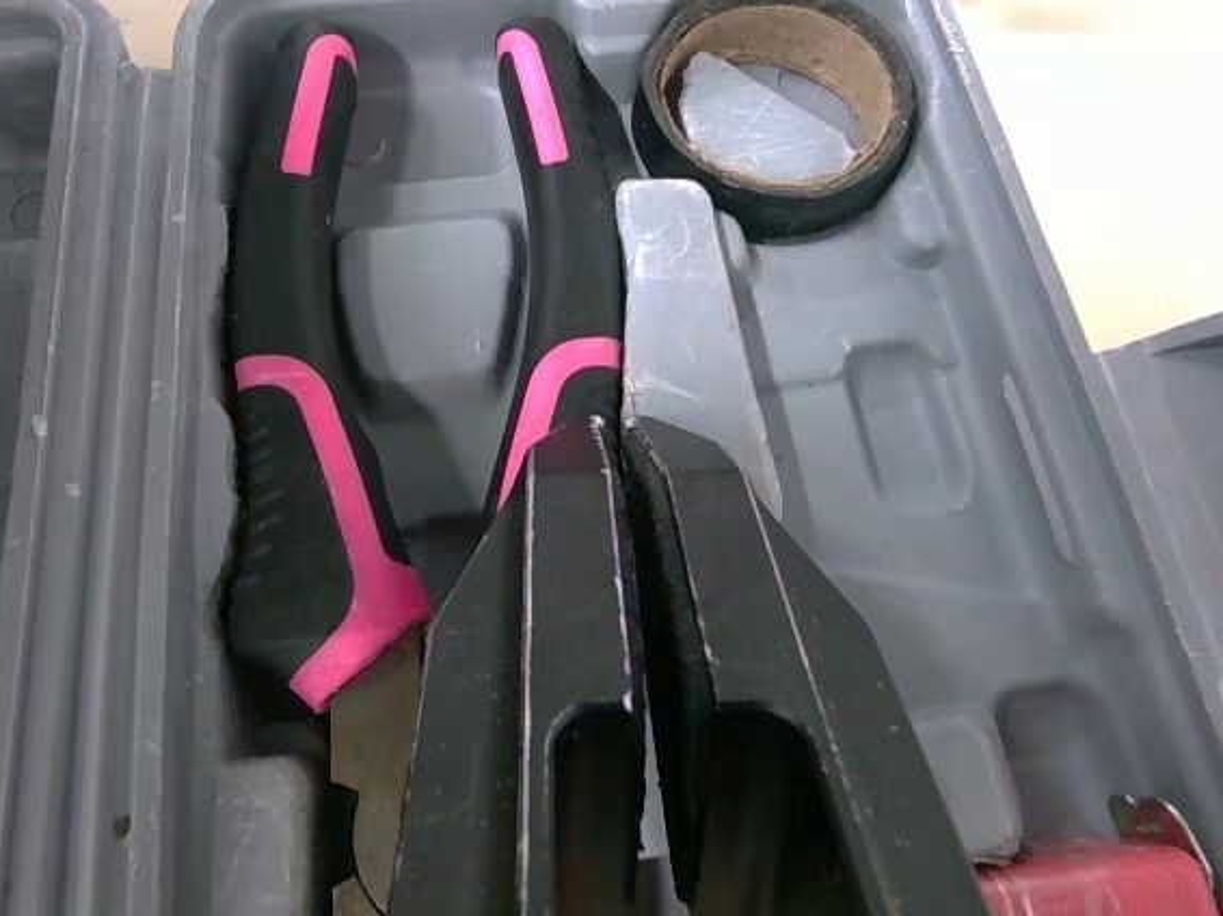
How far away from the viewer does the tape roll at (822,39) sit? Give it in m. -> around 0.126 m
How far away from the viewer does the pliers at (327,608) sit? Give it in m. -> around 0.090 m
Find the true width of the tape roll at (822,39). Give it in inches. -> around 1.6 in
